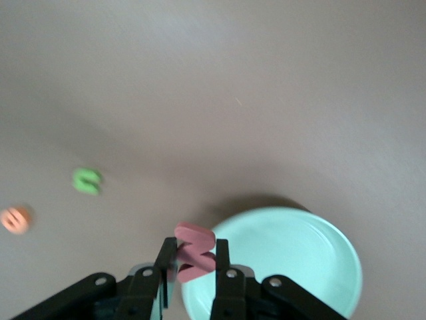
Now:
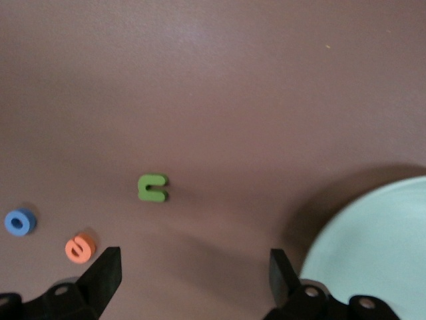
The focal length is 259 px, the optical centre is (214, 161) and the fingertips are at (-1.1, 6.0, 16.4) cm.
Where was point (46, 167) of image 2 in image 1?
out of view
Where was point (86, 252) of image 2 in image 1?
[23, 224]
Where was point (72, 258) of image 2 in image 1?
[9, 227]
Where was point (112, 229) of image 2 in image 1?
[48, 208]
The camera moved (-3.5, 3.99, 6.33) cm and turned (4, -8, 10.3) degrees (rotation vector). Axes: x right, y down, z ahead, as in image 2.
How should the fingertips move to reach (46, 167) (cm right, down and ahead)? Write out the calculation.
In image 1: out of view, so can't triangulate
Depth by eye ≈ 23.5 cm
Right of the camera ≈ -15.4 cm
Down from the camera ≈ 0.6 cm
From the fingertips = (right, down, depth) - fingertips = (-15.4, 0.6, 23.5) - (-1.1, 6.0, 16.4) = (-14.3, -5.4, 7.1) cm
Between the fingers? no
